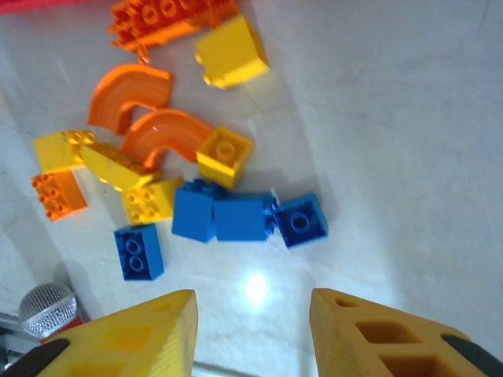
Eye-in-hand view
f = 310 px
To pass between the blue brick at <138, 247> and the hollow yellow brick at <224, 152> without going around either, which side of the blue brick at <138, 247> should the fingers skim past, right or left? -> right
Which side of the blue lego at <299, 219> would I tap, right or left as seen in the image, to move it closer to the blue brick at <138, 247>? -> right
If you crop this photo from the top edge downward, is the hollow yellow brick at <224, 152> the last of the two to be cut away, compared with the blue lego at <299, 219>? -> no
